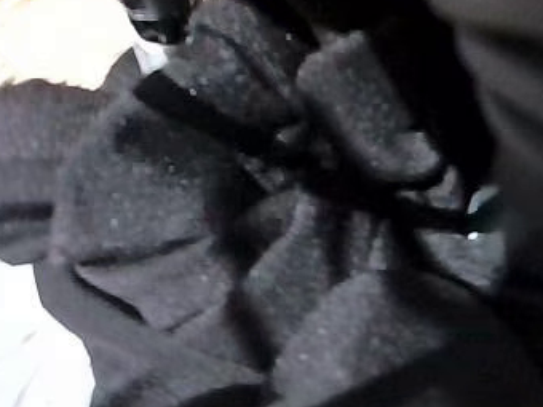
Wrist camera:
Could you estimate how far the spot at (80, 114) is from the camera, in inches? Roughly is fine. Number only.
4

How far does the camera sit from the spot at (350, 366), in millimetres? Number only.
71

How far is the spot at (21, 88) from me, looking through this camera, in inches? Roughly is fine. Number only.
4

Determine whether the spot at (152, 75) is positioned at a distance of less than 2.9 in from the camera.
Nope

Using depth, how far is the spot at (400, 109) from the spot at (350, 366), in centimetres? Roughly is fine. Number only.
4

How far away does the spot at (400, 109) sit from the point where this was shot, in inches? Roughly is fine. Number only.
3

